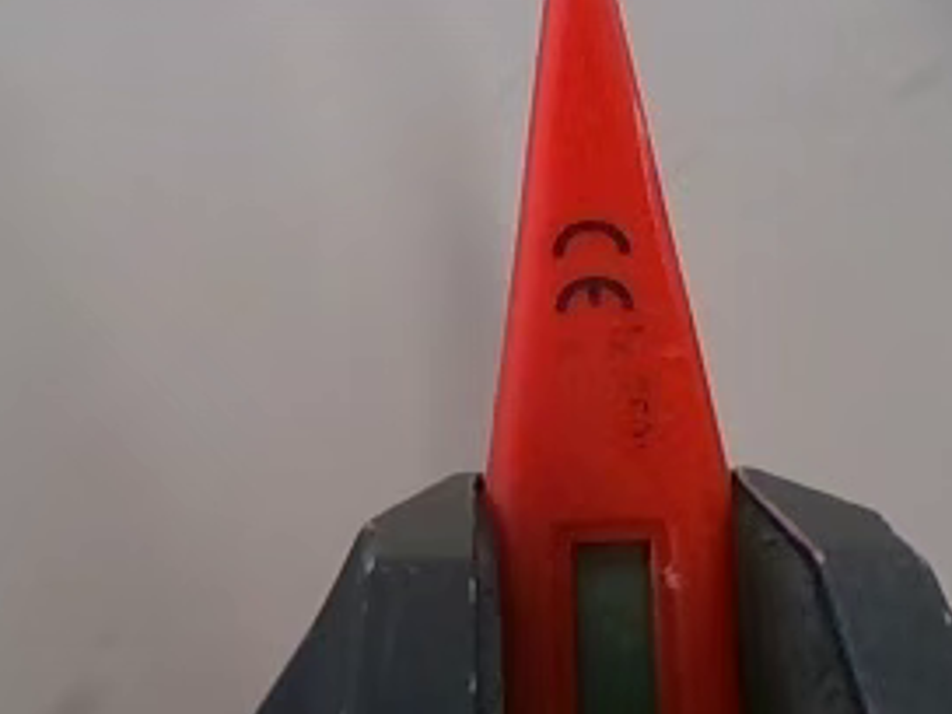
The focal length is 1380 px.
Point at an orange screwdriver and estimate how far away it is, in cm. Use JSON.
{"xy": [600, 659], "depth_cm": 8.2}
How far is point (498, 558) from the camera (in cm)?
8.6
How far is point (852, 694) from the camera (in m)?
0.068
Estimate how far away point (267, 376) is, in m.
0.151
